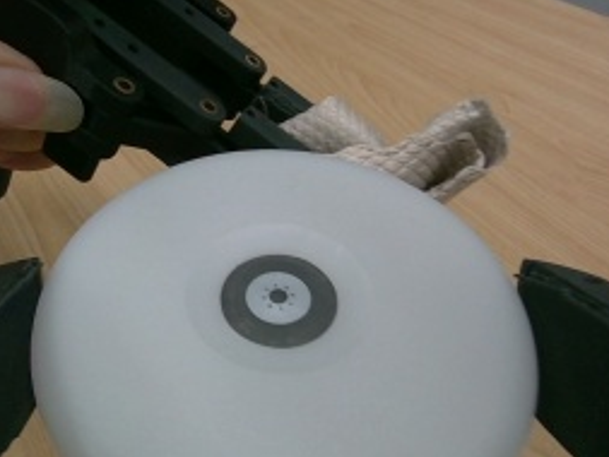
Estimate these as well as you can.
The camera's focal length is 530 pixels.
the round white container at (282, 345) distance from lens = 0.074 m
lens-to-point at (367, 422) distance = 0.069 m
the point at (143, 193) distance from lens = 0.090 m
